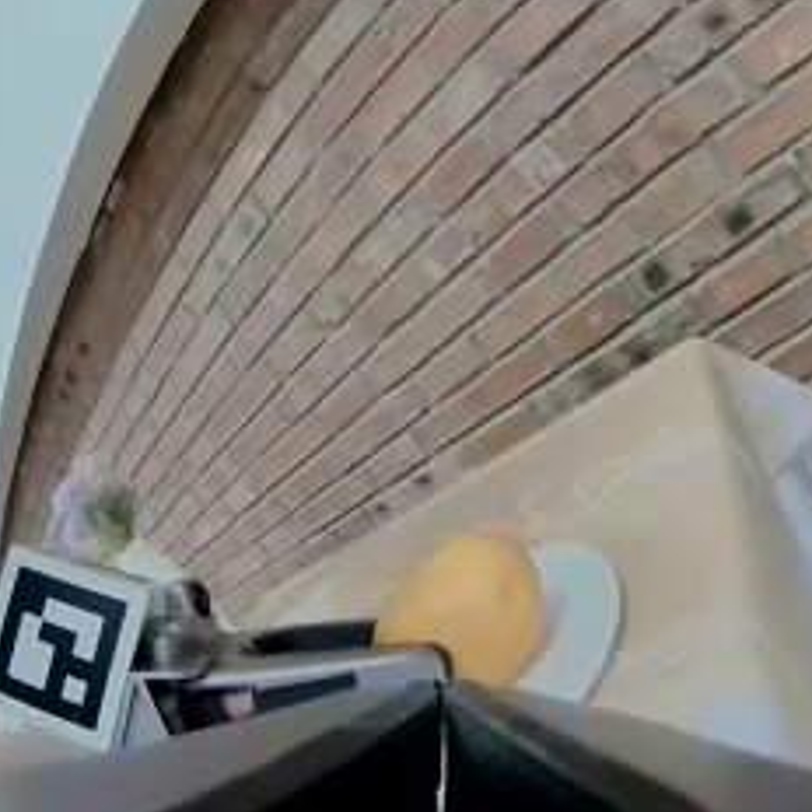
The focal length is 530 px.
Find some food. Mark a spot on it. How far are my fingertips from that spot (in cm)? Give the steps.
Where the fingertips would meet: at (406, 674), depth ≈ 10.7 cm
Food: at (477, 596), depth ≈ 22.1 cm
Ahead = object depth − fingertip depth = 22.1 − 10.7 = 11.4 cm
Right of the fingertips ≈ 2.4 cm
Down from the fingertips ≈ 2.0 cm
Distance = √(ahead² + right² + down²) = √(11.4² + 2.4² + 2.0²) = 11.8 cm
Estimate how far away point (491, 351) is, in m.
0.694
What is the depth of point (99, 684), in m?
0.171
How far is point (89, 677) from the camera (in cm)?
17.1
